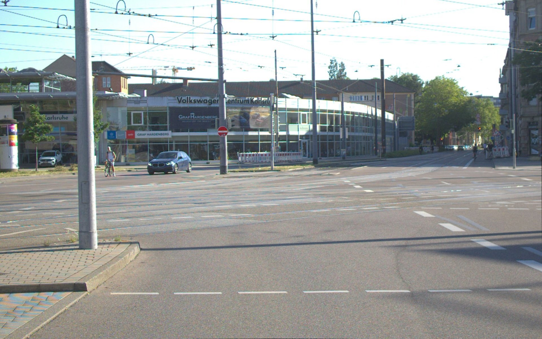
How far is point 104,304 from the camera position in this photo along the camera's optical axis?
970cm

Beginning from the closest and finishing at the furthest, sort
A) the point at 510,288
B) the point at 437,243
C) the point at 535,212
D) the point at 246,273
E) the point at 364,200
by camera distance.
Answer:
the point at 510,288
the point at 246,273
the point at 437,243
the point at 535,212
the point at 364,200

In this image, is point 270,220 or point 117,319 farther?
point 270,220

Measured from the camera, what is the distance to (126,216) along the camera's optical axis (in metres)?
21.9

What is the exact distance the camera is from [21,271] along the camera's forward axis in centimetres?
1136

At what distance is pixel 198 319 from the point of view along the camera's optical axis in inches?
349

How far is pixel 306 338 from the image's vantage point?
802cm

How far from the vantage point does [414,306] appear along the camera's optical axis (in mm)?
9834

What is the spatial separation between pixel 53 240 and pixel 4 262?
422cm

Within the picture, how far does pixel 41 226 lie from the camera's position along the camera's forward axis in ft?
63.5

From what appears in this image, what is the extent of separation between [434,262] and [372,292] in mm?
3123

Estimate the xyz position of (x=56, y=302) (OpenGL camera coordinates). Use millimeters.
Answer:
(-2120, -1352, -9622)

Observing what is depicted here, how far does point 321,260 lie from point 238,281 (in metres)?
2.43

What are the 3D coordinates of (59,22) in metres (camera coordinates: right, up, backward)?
(-6.16, 4.19, -28.44)

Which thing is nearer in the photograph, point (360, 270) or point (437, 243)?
point (360, 270)

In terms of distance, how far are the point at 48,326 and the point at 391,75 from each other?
174 ft

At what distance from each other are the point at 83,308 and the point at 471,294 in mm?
4239

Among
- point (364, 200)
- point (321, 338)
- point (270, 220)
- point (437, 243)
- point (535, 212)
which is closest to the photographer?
point (321, 338)

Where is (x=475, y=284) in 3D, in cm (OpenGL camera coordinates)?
(245, -140, -1150)

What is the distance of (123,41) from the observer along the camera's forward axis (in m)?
33.8

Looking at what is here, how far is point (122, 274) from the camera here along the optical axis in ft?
39.0

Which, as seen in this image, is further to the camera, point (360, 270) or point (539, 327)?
point (360, 270)

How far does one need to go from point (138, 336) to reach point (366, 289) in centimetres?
368
